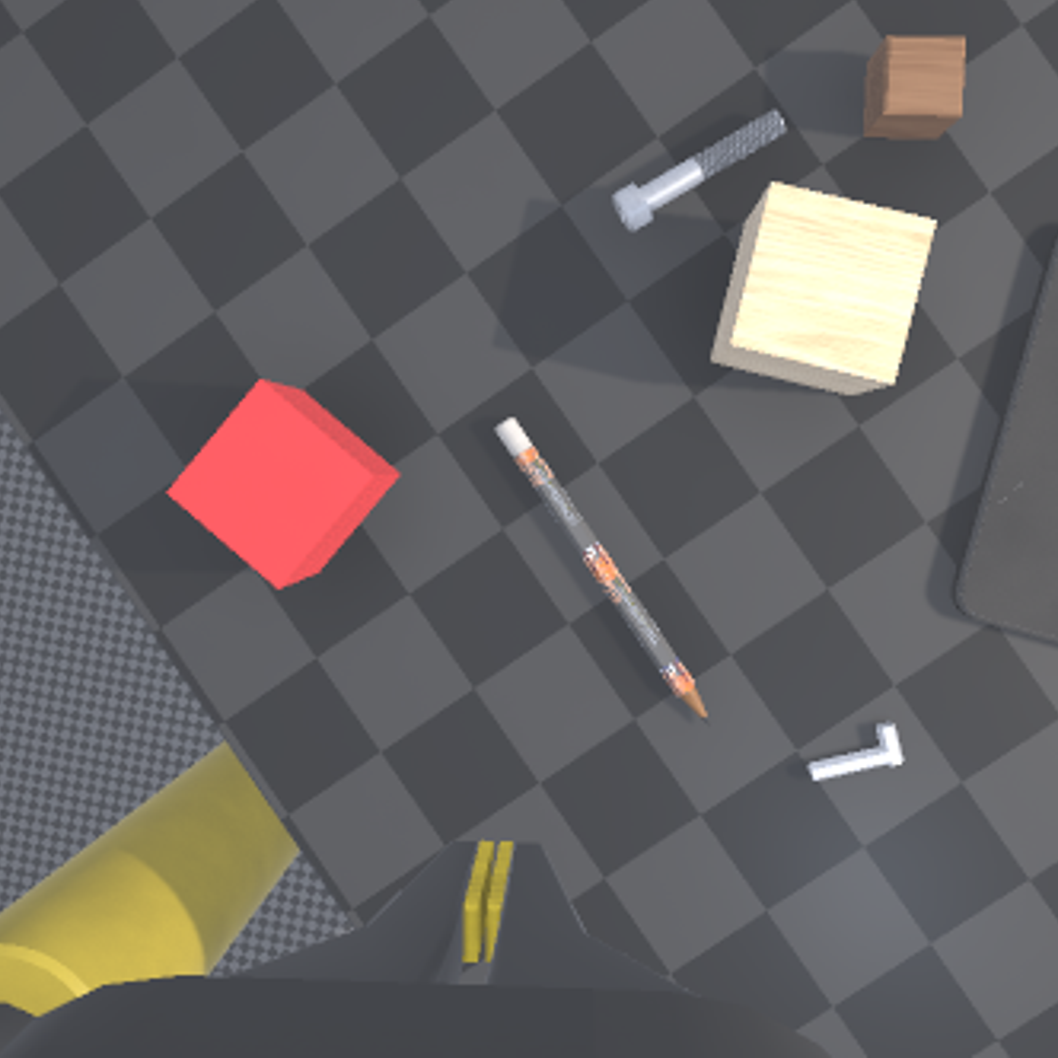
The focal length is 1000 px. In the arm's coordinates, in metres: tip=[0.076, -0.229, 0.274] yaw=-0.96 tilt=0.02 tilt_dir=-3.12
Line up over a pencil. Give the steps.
Pencil: pixel (600, 565)
Spot straight below the gripper: (552, 611)
Gap right in the image ≈ 0.018 m
Gap up in the image ≈ 0.019 m
Image right, in the arm's axes = (cos(yaw), sin(yaw)) = (cos(-0.96), sin(-0.96)) = (0.574, -0.819)
Image up, in the arm's axes = (-sin(yaw), cos(yaw)) = (0.819, 0.574)
Move = gap right × image right + gap up × image up = 0.018 × (0.574, -0.819) + 0.019 × (0.819, 0.574) = (0.026, -0.004) m
New position = tip + move = (0.076, -0.229) + (0.026, -0.004) = (0.102, -0.233) m
Distance to move = √(0.026² + (-0.004)²) = 0.026 m
Lined up already (within 0.02 m)? 0.026 ≥ 0.02, so no
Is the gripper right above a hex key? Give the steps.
Hex key: pixel (865, 756)
Spot straight below the gripper: (552, 611)
Gap right in the image ≈ 0.118 m
Gap up in the image ≈ -0.052 m
Image right, in the arm's axes = (cos(yaw), sin(yaw)) = (cos(-0.96), sin(-0.96)) = (0.574, -0.819)
Image up, in the arm's axes = (-sin(yaw), cos(yaw)) = (0.819, 0.574)
Move = gap right × image right + gap up × image up = 0.118 × (0.574, -0.819) + (-0.052) × (0.819, 0.574) = (0.025, -0.126) m
New position = tip + move = (0.076, -0.229) + (0.025, -0.126) = (0.101, -0.355) m
Distance to move = √(0.025² + (-0.126)²) = 0.128 m
Lined up (within 0.02 m)? 0.128 ≥ 0.02, so no
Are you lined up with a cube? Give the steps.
Cube: pixel (823, 291)
Spot straight below the gripper: (552, 611)
Gap right in the image ≈ 0.089 m
Gap up in the image ≈ 0.115 m
Image right, in the arm's axes = (cos(yaw), sin(yaw)) = (cos(-0.96), sin(-0.96)) = (0.574, -0.819)
Image up, in the arm's axes = (-sin(yaw), cos(yaw)) = (0.819, 0.574)
Move = gap right × image right + gap up × image up = 0.089 × (0.574, -0.819) + 0.115 × (0.819, 0.574) = (0.145, -0.007) m
New position = tip + move = (0.076, -0.229) + (0.145, -0.007) = (0.221, -0.236) m
Distance to move = √(0.145² + (-0.007)²) = 0.145 m
Lined up (within 0.02 m)? 0.145 ≥ 0.02, so no
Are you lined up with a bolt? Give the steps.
Bolt: pixel (693, 170)
Spot straight below the gripper: (552, 611)
Gap right in the image ≈ 0.050 m
Gap up in the image ≈ 0.166 m
Image right, in the arm's axes = (cos(yaw), sin(yaw)) = (cos(-0.96), sin(-0.96)) = (0.574, -0.819)
Image up, in the arm's axes = (-sin(yaw), cos(yaw)) = (0.819, 0.574)
Move = gap right × image right + gap up × image up = 0.050 × (0.574, -0.819) + 0.166 × (0.819, 0.574) = (0.165, 0.054) m
New position = tip + move = (0.076, -0.229) + (0.165, 0.054) = (0.241, -0.175) m
Distance to move = √(0.165² + 0.054²) = 0.174 m
Lined up (within 0.02 m)? 0.174 ≥ 0.02, so no
